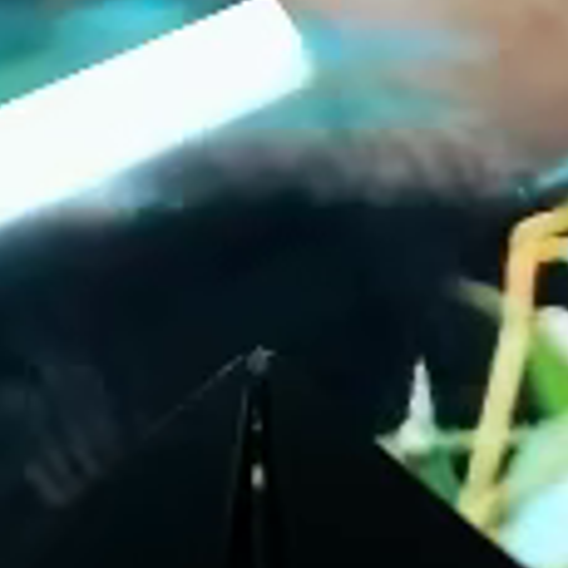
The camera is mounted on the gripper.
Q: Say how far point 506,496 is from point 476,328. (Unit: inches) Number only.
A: 2.7
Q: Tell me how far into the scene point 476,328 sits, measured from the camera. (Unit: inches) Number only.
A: 19.4
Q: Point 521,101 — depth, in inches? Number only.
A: 20.9
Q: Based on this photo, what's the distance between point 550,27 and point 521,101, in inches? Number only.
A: 1.7
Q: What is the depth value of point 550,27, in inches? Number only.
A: 21.6
